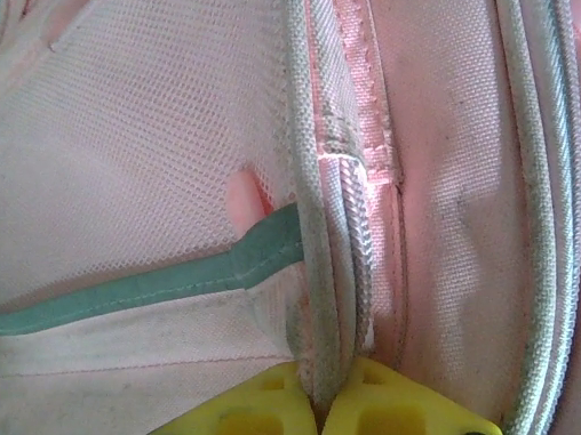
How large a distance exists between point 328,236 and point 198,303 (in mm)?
60

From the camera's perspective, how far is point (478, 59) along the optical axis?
90mm

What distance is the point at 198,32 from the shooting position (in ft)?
0.384

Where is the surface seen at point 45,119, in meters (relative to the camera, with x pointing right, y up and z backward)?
(-0.095, 0.038, -0.176)

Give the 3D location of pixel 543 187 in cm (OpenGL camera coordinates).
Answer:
(4.9, 0.6, -8.4)

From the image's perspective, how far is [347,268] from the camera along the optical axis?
8.1 centimetres

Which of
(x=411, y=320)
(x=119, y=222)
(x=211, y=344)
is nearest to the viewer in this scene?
(x=411, y=320)

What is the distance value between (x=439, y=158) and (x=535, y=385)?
4.9 centimetres

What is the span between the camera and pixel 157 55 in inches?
5.08

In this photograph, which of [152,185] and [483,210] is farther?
[152,185]

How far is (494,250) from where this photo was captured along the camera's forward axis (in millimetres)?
90

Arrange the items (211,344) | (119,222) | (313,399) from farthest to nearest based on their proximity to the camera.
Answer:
1. (119,222)
2. (211,344)
3. (313,399)

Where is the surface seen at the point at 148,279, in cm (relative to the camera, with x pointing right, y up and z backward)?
(-4.3, -1.9, -13.9)

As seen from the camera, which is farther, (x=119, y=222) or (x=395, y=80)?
(x=119, y=222)

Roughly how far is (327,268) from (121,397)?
0.351 feet

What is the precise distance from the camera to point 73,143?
0.164 m

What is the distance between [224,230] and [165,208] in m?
0.025

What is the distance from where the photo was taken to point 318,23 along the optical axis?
3.37 inches

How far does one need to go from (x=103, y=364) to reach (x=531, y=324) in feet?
0.461

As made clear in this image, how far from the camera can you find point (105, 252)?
0.509ft

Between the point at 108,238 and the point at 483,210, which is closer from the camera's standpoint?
the point at 483,210

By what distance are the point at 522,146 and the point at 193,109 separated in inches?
3.20

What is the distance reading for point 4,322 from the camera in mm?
202
